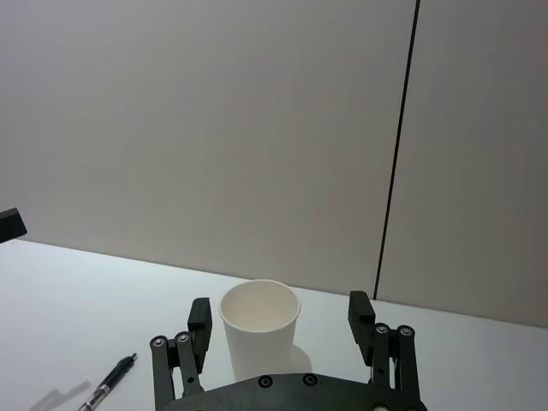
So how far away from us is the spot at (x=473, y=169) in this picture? 16.8 in
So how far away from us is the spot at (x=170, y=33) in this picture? 18.4 in
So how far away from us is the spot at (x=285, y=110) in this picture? 18.3 in
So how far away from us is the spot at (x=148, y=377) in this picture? 16.4 in
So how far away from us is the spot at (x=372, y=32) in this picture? 15.7 in
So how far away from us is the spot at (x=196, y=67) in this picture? 18.7 in
